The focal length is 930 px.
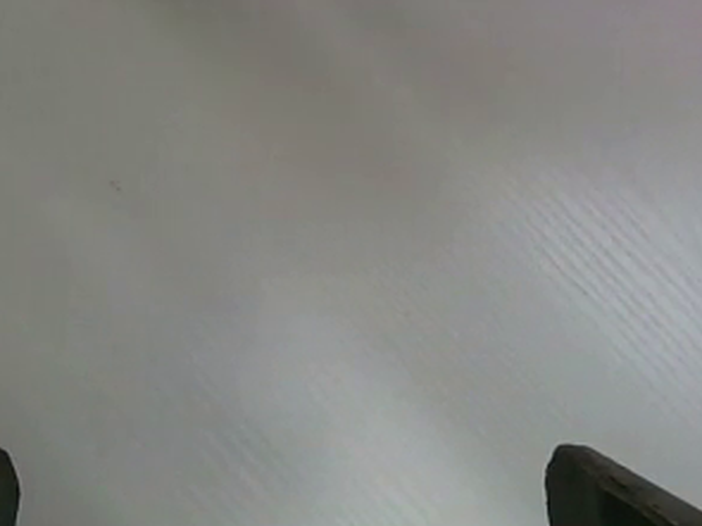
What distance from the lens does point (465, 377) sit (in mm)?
354

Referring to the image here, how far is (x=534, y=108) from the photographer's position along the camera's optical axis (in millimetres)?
367

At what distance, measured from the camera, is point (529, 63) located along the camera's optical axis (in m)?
0.37

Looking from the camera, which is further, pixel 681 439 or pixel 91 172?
pixel 681 439

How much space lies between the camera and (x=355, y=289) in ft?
1.15

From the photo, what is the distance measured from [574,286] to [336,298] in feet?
0.30

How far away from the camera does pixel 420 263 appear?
0.36 metres

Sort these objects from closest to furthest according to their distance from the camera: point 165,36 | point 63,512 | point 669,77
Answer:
point 63,512 → point 165,36 → point 669,77

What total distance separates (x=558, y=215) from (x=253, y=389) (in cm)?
13.3

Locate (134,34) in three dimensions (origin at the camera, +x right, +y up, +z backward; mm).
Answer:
(-81, 84, -348)

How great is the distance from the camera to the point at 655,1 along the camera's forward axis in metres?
0.38

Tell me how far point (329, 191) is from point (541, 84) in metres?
0.09

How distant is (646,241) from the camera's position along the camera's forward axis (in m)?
0.37

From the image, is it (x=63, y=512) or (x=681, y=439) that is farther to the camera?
(x=681, y=439)

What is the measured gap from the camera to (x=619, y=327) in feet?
1.20

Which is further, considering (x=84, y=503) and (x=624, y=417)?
(x=624, y=417)

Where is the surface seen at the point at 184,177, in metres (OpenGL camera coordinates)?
(-0.062, 0.031, -0.346)

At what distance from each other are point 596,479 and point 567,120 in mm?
261

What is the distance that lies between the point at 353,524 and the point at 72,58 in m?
0.20

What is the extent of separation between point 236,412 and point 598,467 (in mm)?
224

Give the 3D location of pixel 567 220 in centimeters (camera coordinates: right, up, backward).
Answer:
(8.2, 1.5, -36.5)

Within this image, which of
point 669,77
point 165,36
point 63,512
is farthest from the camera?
point 669,77

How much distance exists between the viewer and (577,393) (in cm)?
36.0
